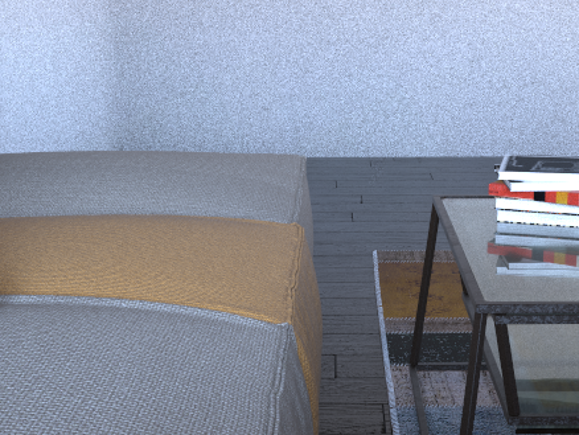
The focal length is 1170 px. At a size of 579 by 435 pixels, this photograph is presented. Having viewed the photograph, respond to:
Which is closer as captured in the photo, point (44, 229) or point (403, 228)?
point (44, 229)

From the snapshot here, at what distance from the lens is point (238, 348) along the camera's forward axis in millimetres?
1565

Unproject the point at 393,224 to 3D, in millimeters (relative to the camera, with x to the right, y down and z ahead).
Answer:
(350, 22, 3935)

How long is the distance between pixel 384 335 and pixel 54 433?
5.28 feet

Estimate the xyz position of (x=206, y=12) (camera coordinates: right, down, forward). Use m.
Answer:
(-0.36, -0.89, 5.14)

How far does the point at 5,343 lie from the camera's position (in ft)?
4.76

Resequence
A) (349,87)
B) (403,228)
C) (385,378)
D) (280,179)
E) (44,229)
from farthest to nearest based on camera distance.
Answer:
(349,87), (403,228), (280,179), (385,378), (44,229)

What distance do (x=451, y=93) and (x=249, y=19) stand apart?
3.11 feet

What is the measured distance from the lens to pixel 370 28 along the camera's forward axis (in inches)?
202

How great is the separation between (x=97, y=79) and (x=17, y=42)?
373 mm

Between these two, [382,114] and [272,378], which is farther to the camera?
[382,114]

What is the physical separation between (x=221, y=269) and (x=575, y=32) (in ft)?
11.7

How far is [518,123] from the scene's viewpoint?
5.19 meters

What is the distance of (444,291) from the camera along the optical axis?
3107mm

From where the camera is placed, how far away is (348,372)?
2.55m

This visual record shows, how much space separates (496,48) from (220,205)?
2.91 metres

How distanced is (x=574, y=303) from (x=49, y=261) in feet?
2.68

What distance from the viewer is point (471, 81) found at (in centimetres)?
516

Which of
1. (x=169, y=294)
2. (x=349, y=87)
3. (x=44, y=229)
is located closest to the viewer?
(x=169, y=294)

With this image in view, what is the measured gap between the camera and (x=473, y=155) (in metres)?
5.23

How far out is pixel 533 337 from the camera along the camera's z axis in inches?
84.1

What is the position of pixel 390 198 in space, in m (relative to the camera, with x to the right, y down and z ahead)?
(0.38, -0.07, 4.34)

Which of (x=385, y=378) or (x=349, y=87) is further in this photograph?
(x=349, y=87)
